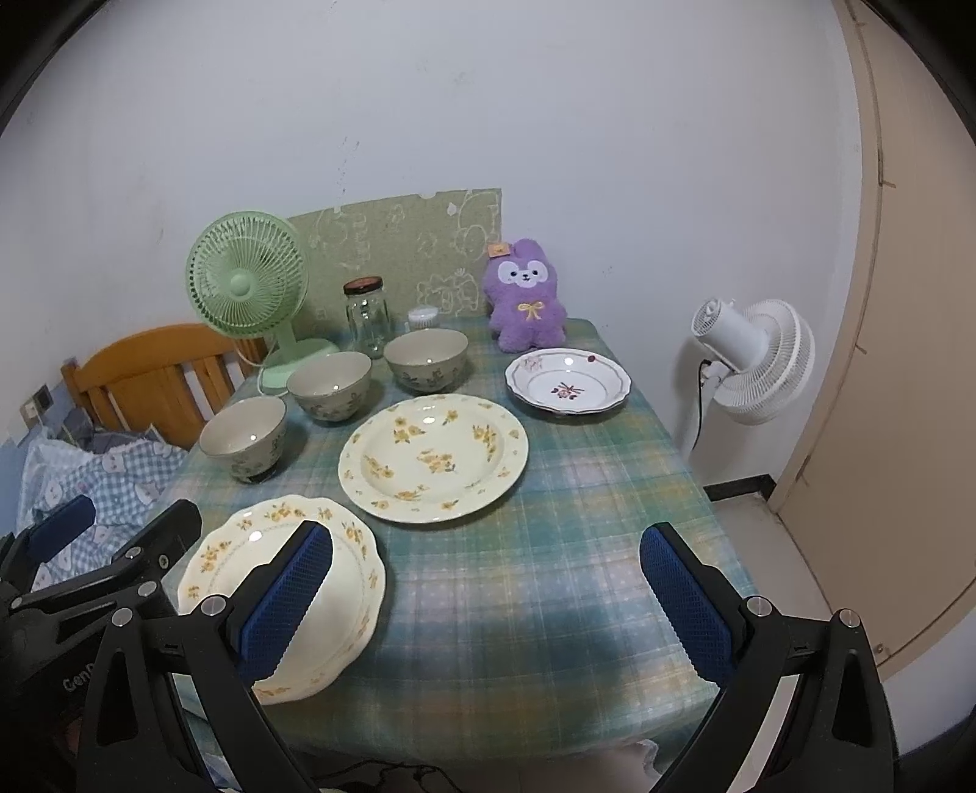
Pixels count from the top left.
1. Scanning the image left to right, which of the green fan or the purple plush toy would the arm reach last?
The purple plush toy
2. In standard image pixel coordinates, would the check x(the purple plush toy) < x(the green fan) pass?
No
